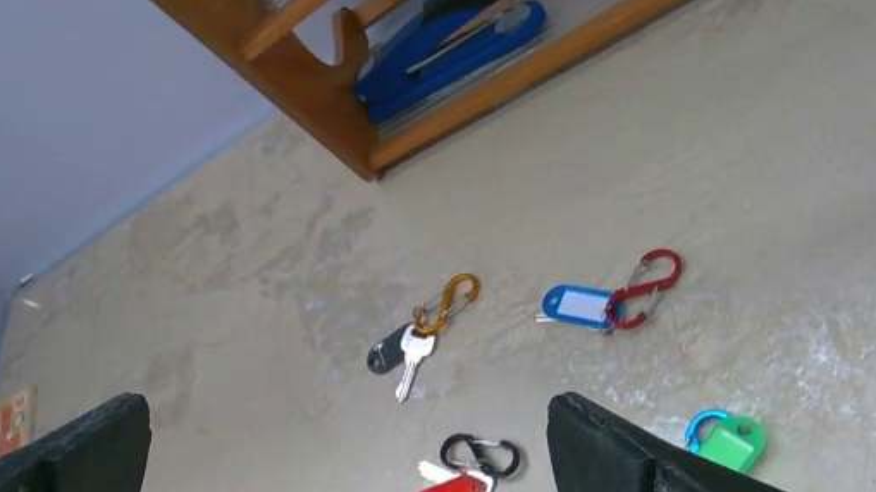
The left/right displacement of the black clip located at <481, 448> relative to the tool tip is 7.7 cm to the right.
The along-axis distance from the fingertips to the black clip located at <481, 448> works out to 11.9 cm.
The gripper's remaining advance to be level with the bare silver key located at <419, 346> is 19.8 cm.
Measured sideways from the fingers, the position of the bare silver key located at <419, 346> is 4.6 cm to the right.
